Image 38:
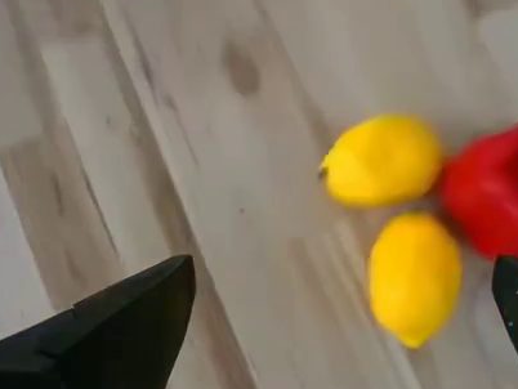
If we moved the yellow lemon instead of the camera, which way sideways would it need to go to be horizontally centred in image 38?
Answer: Left.
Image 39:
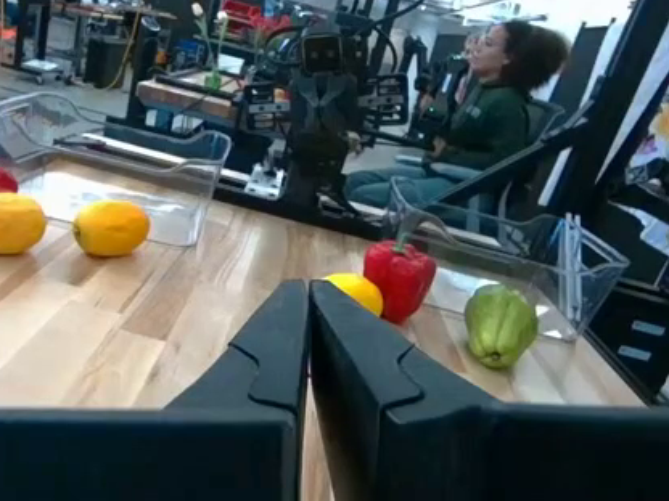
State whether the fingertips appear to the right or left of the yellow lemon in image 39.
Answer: Right.
